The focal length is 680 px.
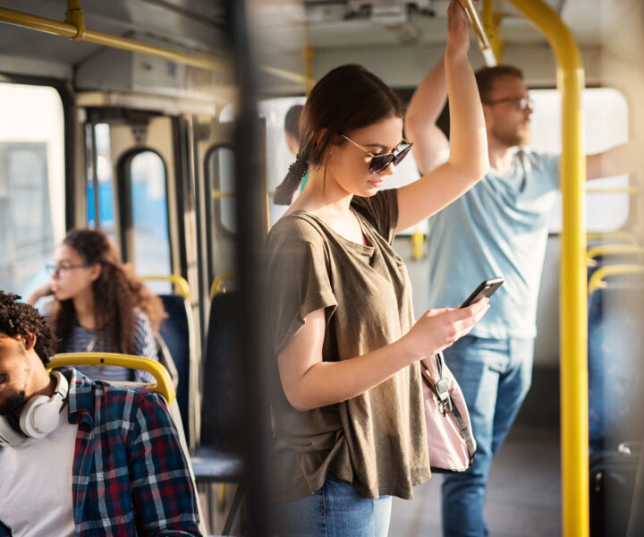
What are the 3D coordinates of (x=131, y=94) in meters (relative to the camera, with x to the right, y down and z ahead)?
(-0.95, -0.87, 3.41)

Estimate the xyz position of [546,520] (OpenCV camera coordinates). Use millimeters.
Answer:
(724, 810, 2203)

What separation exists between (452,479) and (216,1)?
1.07m

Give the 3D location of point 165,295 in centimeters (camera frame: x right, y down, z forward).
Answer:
(-68, 12, 295)

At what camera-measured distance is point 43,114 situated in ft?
10.7

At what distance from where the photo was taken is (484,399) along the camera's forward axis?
1.36 m

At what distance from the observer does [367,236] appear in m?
1.13

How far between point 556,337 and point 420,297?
446 mm

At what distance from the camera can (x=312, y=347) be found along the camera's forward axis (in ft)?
3.43

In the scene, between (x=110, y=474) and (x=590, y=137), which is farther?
(x=590, y=137)

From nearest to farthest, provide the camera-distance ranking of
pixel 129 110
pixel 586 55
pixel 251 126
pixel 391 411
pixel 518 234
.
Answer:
pixel 251 126
pixel 391 411
pixel 518 234
pixel 586 55
pixel 129 110

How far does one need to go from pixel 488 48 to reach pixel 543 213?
1.22 ft

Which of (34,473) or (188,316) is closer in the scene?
(34,473)

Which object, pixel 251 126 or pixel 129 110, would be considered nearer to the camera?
pixel 251 126

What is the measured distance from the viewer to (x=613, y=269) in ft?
6.51

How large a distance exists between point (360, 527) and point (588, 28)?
4.53ft

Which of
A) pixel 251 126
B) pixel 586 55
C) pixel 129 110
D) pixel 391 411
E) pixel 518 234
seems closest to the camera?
pixel 251 126

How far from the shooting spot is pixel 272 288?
1031 millimetres

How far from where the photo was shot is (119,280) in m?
2.91

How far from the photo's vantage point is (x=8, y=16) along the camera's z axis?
1520mm

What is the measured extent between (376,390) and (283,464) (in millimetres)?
193

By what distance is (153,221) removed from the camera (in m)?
3.61

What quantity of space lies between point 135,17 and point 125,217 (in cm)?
126
